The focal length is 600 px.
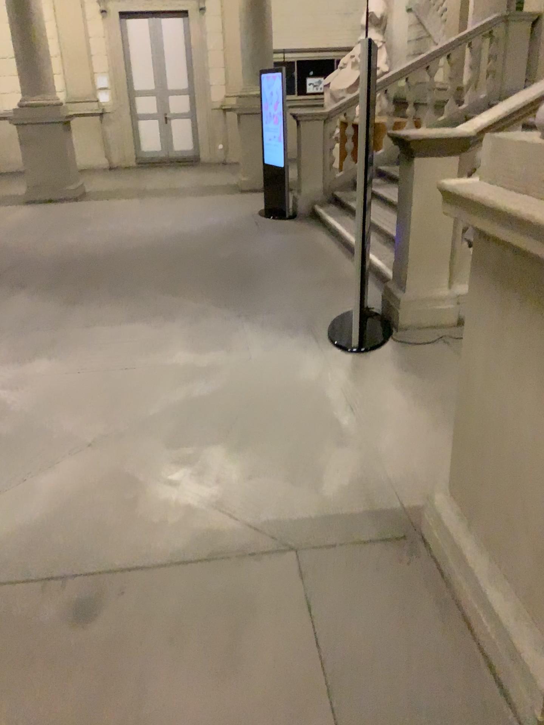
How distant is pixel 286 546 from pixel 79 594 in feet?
2.46

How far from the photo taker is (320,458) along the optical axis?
2.80 metres

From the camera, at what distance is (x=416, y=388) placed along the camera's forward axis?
3.40m

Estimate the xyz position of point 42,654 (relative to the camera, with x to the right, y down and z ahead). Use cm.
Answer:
(-71, 93, 187)

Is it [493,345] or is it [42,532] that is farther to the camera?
[42,532]

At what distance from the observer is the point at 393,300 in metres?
4.34

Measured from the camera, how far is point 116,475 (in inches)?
108

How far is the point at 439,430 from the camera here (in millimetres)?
2963

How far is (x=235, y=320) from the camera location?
450cm

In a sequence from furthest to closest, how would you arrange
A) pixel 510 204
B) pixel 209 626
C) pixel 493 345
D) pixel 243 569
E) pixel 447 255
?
1. pixel 447 255
2. pixel 243 569
3. pixel 209 626
4. pixel 493 345
5. pixel 510 204

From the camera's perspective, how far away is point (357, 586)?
207 centimetres

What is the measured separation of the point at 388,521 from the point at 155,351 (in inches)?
85.3

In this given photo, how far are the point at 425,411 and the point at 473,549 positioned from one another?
1.31 meters

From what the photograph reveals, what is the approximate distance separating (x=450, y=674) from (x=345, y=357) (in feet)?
7.42

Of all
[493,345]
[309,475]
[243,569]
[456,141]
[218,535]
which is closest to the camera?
[493,345]

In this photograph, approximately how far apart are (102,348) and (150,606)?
93.3 inches

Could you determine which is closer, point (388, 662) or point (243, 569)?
point (388, 662)

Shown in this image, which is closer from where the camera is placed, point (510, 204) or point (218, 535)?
point (510, 204)

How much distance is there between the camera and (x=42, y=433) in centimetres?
310

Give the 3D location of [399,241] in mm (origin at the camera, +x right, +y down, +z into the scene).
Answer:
(868, -768, 4066)

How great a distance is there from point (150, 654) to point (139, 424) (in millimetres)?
1442

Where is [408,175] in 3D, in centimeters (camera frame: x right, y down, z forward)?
(89, -116, 392)

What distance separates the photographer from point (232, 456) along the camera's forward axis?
9.37ft
